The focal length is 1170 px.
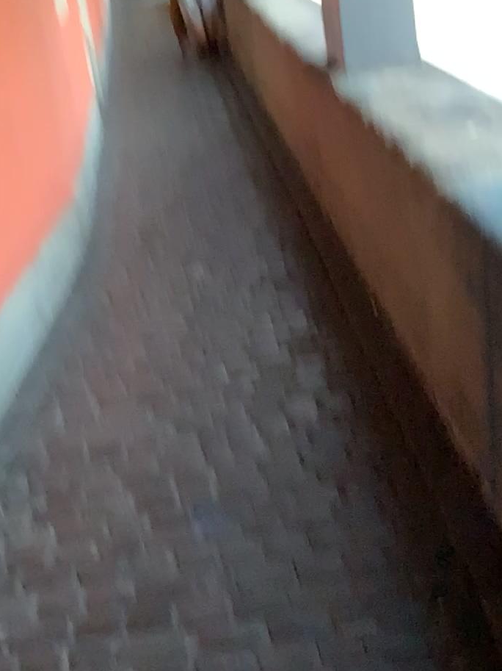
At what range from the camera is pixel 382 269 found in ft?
11.0

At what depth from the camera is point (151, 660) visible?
2.18 meters

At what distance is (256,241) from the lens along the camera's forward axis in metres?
4.49

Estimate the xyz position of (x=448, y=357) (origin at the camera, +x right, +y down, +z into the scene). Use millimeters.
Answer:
(453, 48, 2739)

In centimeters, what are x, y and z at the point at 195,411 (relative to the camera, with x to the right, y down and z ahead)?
(-15, 21, 316)

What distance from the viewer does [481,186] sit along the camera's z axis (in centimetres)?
255

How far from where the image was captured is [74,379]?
3.46m

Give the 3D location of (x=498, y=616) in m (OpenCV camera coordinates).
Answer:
(0.45, 0.51, 2.19)

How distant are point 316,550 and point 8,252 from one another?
5.48 ft

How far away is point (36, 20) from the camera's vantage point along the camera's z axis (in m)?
4.30

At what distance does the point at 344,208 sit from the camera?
3.88m

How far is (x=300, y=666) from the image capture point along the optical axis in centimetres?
212

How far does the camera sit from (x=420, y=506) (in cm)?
257
